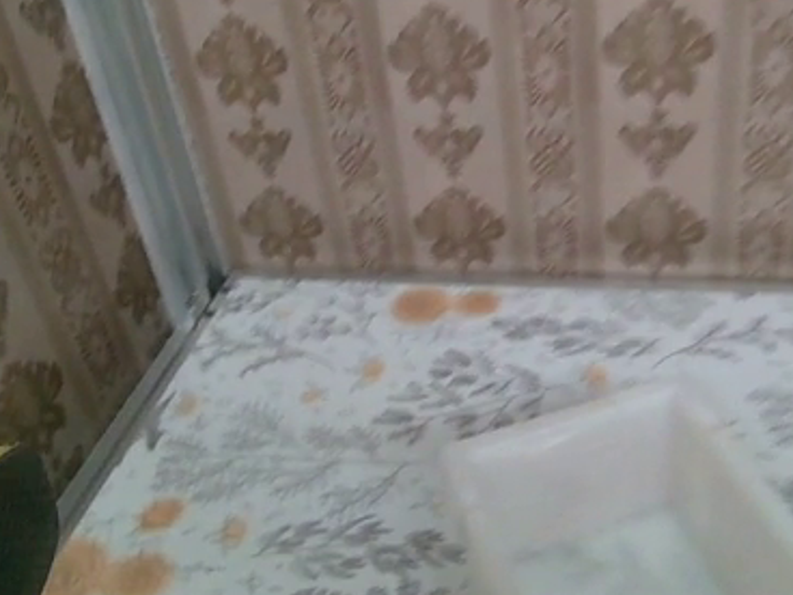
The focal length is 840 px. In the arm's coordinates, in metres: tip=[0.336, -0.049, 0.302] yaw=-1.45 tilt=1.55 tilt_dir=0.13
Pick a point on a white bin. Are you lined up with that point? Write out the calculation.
White bin: pixel (585, 453)
Spot straight below the gripper: below the image
Error right in the image: about 0.041 m
Error up in the image: about 0.217 m
Image right, in the arm's axes = (cos(yaw), sin(yaw)) = (cos(-1.45), sin(-1.45)) = (0.121, -0.993)
Image up, in the arm's axes = (-sin(yaw), cos(yaw)) = (0.993, 0.121)
Move = error right * image right + error up * image up = 0.041 * (0.121, -0.993) + 0.217 * (0.993, 0.121) = (0.220, -0.014) m
Target = tip + move = (0.336, -0.049) + (0.220, -0.014) = (0.556, -0.063) m
Distance to move = sqrt(0.220^2 + (-0.014)^2) = 0.220 m
Lined up (within 0.02 m)? 0.220 >= 0.02, so no
